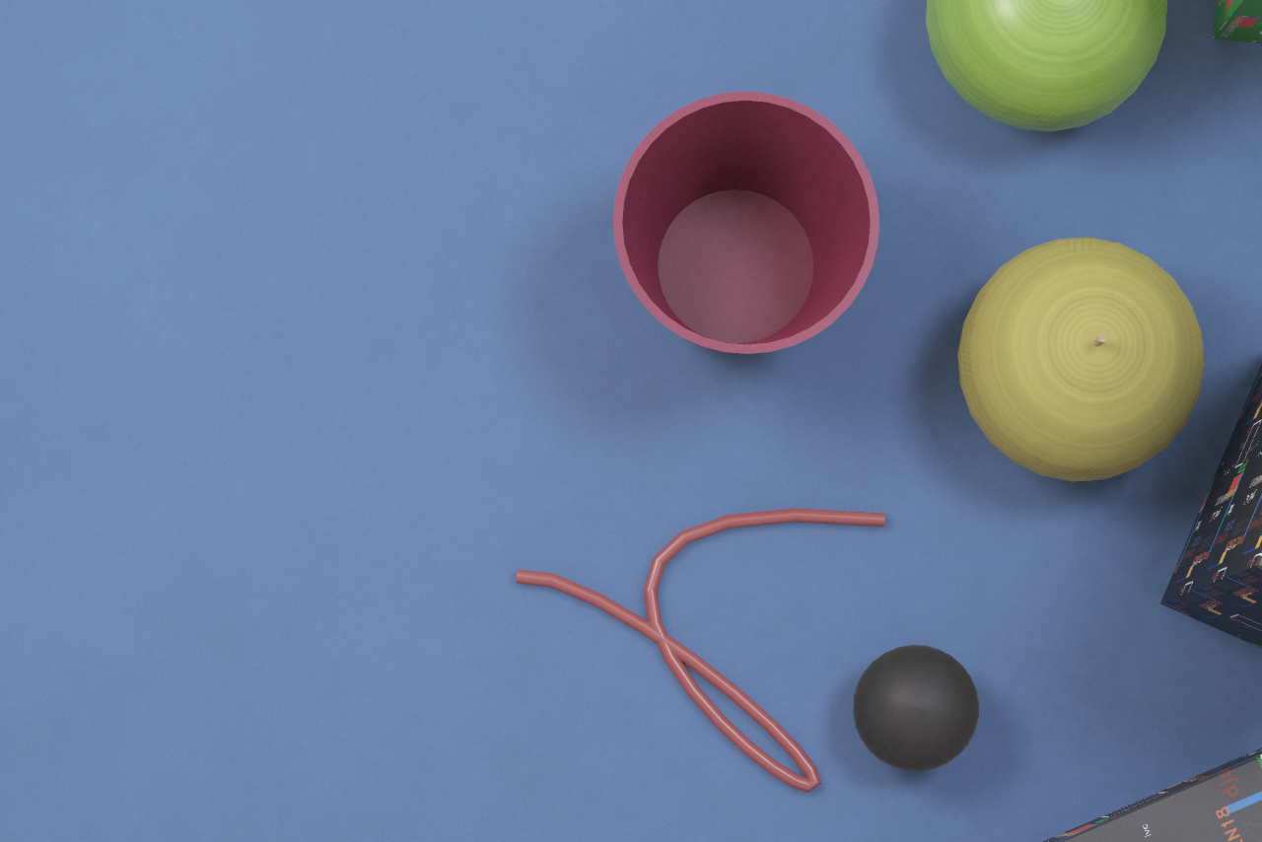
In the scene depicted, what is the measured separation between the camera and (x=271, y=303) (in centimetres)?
115.1

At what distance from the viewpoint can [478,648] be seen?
113.7 cm

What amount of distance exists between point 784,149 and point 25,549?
0.297 m

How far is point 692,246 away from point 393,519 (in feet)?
0.464

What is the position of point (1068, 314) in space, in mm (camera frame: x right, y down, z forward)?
(144, -35, 1077)

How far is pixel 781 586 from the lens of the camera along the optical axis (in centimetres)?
114.0

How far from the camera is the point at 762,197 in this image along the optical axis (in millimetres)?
1153

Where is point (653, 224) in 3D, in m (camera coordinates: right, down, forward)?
(0.008, -0.068, 1.126)

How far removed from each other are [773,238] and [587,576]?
0.444 ft

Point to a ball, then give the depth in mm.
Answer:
[916, 708], 1093 mm

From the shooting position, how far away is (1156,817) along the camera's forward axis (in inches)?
43.10

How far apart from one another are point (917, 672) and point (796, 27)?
237 millimetres

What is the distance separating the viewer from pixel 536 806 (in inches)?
44.50

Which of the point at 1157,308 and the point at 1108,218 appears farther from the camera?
the point at 1108,218

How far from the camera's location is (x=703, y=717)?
3.722 ft

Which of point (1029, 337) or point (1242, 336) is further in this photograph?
point (1242, 336)

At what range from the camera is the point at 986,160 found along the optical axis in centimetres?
115.9
